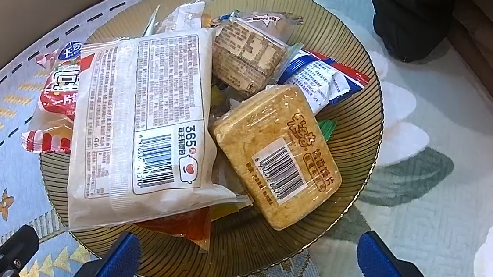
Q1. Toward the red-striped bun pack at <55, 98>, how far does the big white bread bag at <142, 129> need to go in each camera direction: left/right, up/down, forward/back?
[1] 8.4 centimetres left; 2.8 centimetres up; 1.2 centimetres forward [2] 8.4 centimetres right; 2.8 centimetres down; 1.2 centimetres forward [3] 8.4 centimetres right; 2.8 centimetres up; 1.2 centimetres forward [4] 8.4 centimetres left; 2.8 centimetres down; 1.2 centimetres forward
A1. 1

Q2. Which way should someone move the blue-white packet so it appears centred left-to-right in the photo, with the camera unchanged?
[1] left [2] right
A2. 1

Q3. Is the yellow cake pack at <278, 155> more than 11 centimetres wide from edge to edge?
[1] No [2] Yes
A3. 1

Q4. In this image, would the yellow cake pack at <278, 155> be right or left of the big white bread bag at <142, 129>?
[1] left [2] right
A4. 2

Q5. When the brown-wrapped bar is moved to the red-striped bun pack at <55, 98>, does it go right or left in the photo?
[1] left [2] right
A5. 1

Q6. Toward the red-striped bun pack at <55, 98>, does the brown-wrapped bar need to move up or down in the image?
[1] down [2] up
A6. 1

